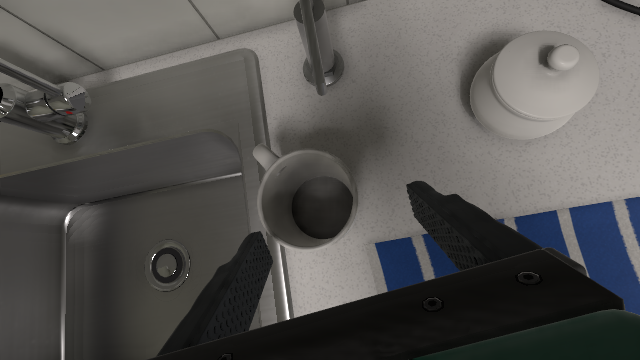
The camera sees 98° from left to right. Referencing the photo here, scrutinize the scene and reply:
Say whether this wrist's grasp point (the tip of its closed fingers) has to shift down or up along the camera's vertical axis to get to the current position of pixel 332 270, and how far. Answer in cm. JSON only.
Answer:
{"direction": "down", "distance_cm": 6.6}

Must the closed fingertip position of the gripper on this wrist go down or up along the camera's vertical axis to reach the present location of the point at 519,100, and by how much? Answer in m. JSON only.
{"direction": "up", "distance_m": 0.093}

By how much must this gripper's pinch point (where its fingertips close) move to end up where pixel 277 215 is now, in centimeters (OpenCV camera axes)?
(-4.9, 0.3, 6.9)

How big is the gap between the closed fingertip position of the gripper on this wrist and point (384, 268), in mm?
132

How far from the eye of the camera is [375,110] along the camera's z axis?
0.32 m

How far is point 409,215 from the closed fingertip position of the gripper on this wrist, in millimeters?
137

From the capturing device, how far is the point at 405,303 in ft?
0.21

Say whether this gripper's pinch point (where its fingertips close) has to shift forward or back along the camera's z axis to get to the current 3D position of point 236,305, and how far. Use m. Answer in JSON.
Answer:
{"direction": "back", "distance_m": 0.057}

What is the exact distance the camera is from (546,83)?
0.22 metres

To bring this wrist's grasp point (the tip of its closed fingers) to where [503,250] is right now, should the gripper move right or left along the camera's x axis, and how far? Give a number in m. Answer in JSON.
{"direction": "right", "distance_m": 0.045}

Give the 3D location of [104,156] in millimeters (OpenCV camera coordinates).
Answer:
(-285, -31, 370)

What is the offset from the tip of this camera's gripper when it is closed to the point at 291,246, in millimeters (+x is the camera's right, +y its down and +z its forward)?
(-32, 21, 27)

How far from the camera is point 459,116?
11.87 inches

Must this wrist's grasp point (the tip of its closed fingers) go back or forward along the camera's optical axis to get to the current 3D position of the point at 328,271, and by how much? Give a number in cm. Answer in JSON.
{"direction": "forward", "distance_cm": 11.2}

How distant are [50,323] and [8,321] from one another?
0.06 metres

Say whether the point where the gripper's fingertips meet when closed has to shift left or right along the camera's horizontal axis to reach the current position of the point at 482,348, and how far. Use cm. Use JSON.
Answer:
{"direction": "right", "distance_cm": 1.7}

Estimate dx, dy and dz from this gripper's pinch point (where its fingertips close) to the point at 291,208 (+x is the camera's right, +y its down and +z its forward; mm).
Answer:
(-42, 2, 121)

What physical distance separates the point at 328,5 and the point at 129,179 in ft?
1.34

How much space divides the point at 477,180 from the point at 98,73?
1.645 feet

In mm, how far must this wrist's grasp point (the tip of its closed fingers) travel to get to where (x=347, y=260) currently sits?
126
